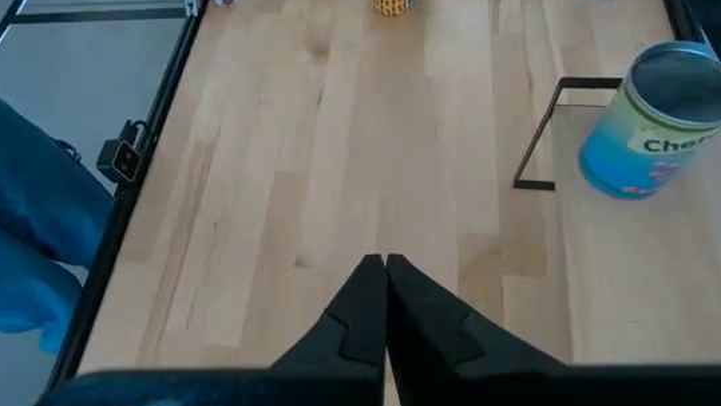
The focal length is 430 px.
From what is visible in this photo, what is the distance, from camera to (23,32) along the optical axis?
2044mm

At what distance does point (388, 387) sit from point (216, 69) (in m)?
0.527

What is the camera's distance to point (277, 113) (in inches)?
24.24

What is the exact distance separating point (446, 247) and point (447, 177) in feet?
0.304

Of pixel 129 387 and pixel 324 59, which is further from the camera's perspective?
pixel 324 59

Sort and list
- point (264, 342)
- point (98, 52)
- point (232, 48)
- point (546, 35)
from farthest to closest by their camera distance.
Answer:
point (98, 52) → point (232, 48) → point (546, 35) → point (264, 342)

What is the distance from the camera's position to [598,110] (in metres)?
0.391

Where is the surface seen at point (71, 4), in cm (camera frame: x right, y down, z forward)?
(-147.2, -100.9, 210.6)

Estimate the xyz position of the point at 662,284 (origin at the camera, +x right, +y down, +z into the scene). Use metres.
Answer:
(0.218, 0.059, 0.321)

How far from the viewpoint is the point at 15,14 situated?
2.122m

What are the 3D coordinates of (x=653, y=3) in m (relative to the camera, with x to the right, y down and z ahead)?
(0.422, -0.288, 0.643)

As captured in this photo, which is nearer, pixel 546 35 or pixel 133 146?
pixel 133 146

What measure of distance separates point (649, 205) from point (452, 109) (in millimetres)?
293

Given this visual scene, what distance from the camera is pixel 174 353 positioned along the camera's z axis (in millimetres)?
472

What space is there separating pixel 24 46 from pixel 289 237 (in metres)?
2.275

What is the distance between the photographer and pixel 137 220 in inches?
21.90

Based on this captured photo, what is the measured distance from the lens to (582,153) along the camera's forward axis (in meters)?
0.364

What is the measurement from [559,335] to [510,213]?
5.58 inches

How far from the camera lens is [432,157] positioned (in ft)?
1.834

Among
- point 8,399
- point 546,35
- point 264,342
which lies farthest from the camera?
point 8,399

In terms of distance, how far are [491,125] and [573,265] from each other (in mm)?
283

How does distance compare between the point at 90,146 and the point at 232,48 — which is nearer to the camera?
the point at 232,48

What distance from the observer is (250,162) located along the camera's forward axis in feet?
1.905
